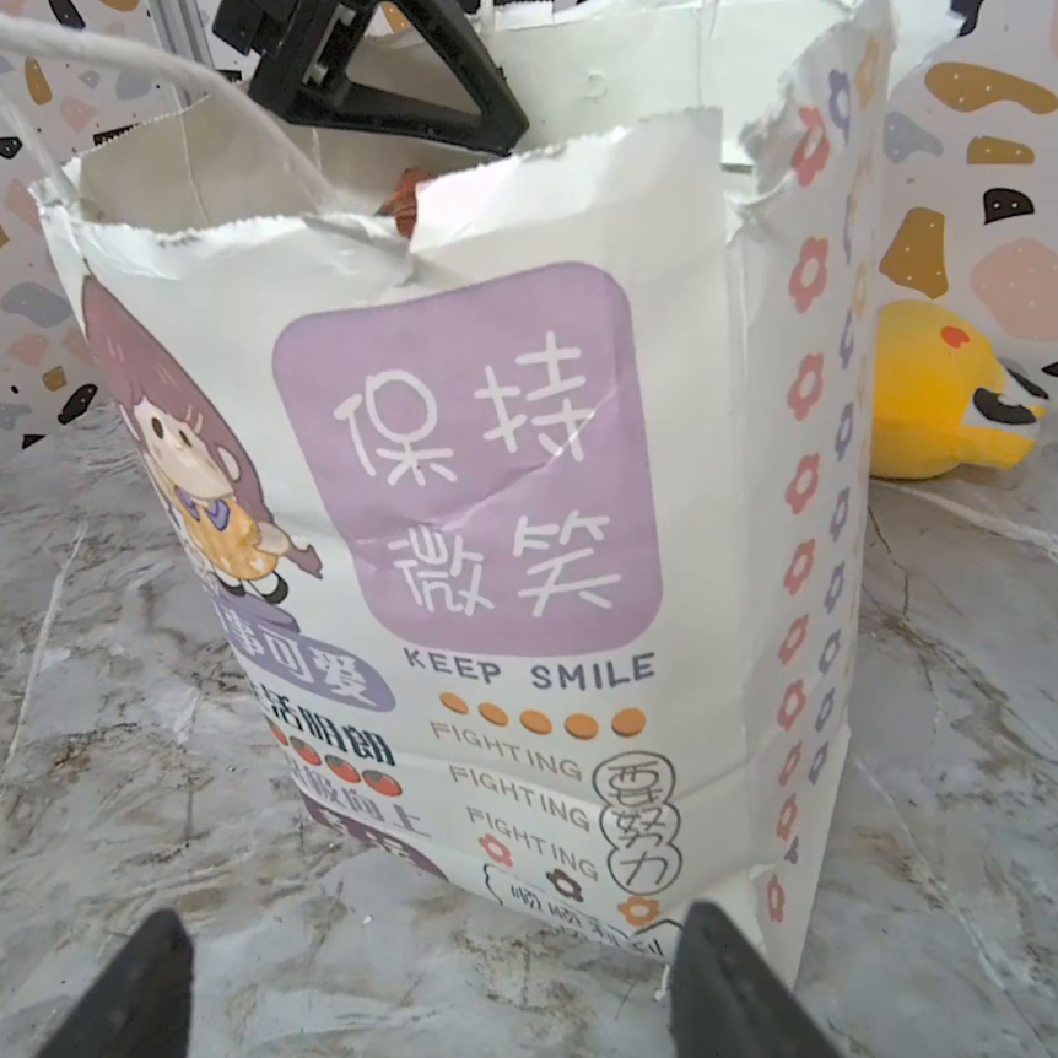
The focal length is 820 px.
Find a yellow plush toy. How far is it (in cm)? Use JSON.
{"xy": [962, 409], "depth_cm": 40.7}
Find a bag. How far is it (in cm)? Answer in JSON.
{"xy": [505, 440], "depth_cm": 15.4}
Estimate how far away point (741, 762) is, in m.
0.194
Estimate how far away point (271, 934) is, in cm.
31.8
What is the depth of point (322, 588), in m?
0.204
